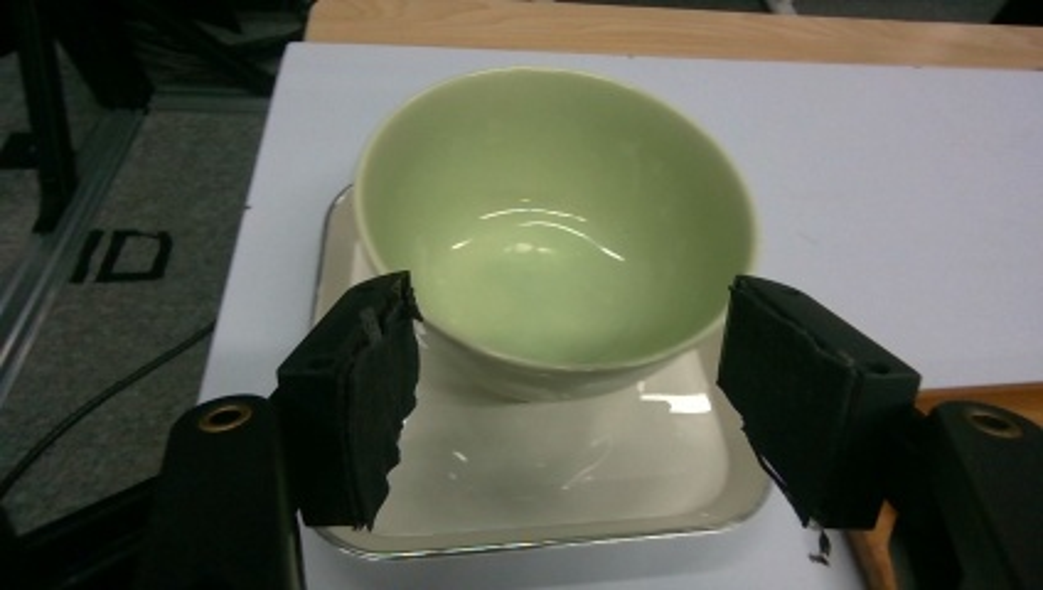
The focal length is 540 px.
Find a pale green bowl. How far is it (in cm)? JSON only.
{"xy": [552, 200], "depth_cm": 21.9}
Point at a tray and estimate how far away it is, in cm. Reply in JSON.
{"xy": [621, 465], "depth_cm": 18.0}
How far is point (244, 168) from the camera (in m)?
1.069
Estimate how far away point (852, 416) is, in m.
0.070
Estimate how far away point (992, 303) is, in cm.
24.1
